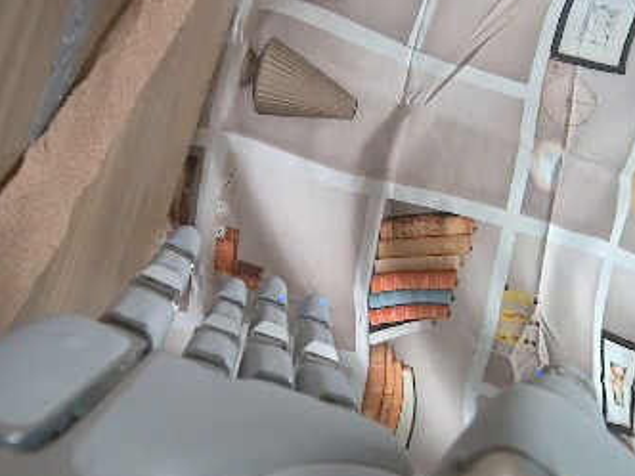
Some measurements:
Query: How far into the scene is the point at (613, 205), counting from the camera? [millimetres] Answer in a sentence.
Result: The depth of the point at (613, 205) is 521 millimetres.
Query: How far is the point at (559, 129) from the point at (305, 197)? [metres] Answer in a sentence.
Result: The segment joining the point at (559, 129) and the point at (305, 197) has a length of 0.311 metres.
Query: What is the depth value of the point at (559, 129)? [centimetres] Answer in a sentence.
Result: The point at (559, 129) is at a depth of 52.1 centimetres.
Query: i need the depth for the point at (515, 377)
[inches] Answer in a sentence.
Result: The point at (515, 377) lies at roughly 19.4 inches from the camera.
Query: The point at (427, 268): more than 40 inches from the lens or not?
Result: No
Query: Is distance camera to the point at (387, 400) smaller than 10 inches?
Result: No
